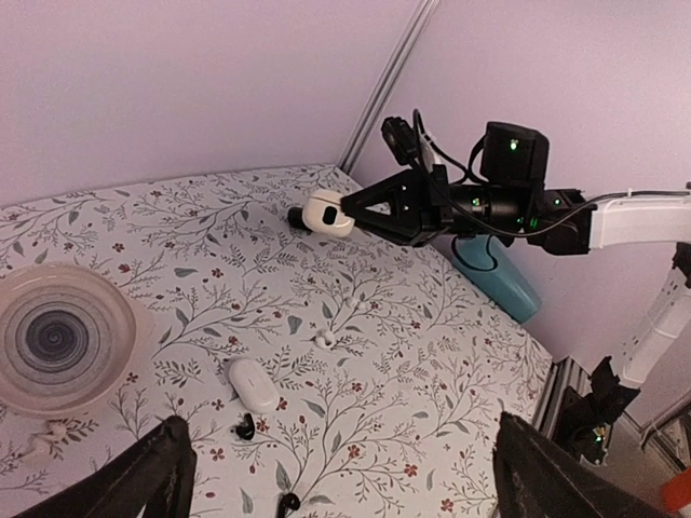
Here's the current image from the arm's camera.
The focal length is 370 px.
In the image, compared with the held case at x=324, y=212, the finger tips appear lower.
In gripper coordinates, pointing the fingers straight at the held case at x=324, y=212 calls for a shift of 2 centimeters left and 3 centimeters down.
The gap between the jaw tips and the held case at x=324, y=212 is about 29 centimeters.
